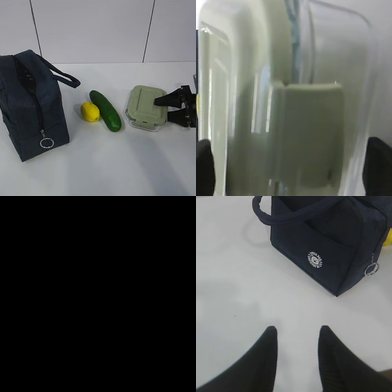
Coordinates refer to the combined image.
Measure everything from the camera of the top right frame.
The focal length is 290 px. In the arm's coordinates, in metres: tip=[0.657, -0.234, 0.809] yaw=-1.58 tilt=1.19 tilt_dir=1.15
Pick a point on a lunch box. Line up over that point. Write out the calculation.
Lunch box: pixel (276, 114)
Going straight down, the gripper lands at: (355, 149)
Gap right in the picture ~ 0.028 m (as if seen from straight overhead; perspective puts the point's pixel left of the landing spot)
Gap up in the picture ~ 0.021 m
Picture right, in the arm's axes = (cos(yaw), sin(yaw)) = (cos(-1.58), sin(-1.58)) = (-0.009, -1.000)
Picture up, in the arm's axes = (-sin(yaw), cos(yaw)) = (1.000, -0.009)
Move = gap right * picture right + gap up * picture up = 0.028 * (-0.009, -1.000) + 0.021 * (1.000, -0.009) = (0.021, -0.028) m
Target = tip + move = (0.657, -0.234) + (0.021, -0.028) = (0.678, -0.262) m
Distance to move = sqrt(0.021**2 + (-0.028)**2) = 0.035 m
Lined up to begin with (within 0.02 m)? 0.035 >= 0.02, so no
